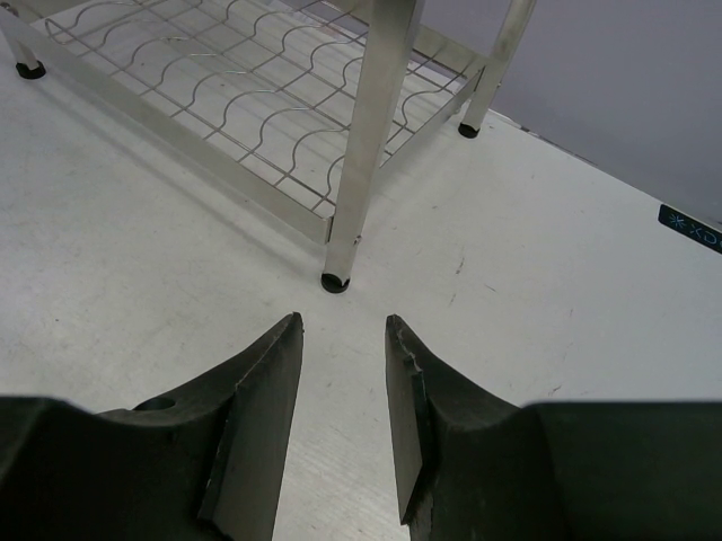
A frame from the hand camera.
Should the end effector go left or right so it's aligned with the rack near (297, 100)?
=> Left!
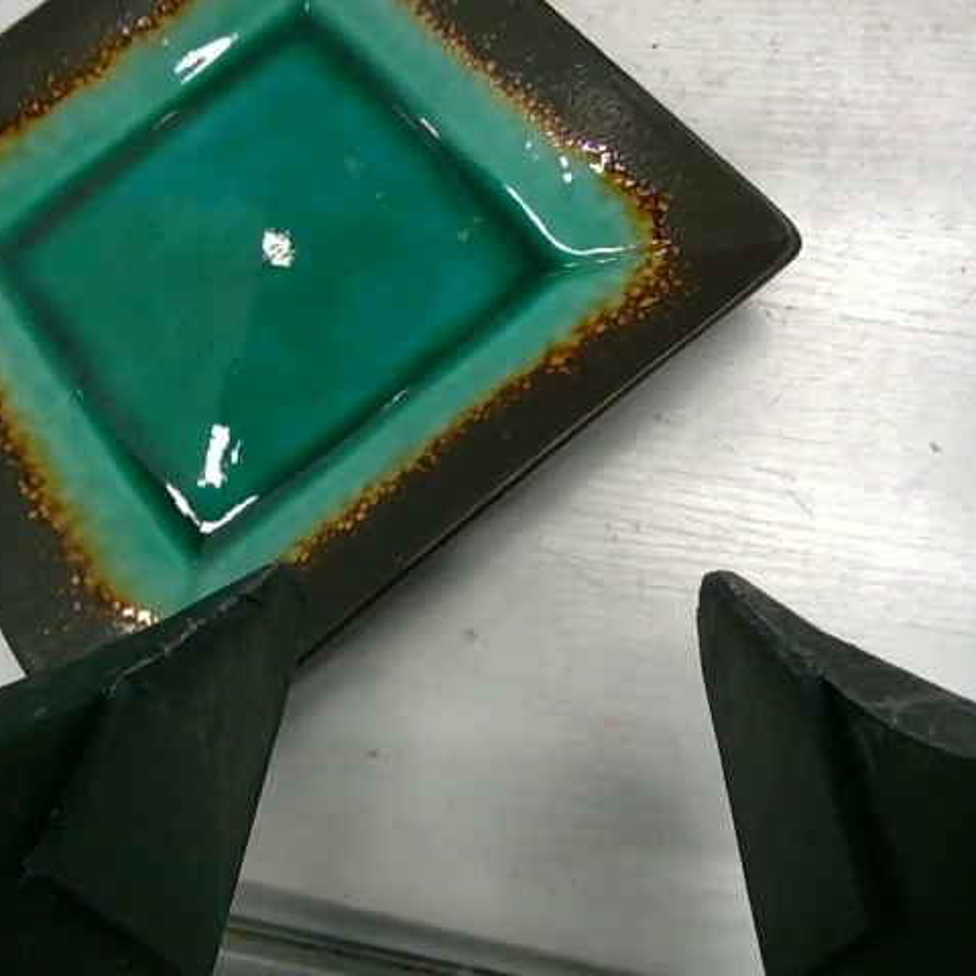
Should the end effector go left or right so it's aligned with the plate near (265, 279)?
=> Left!
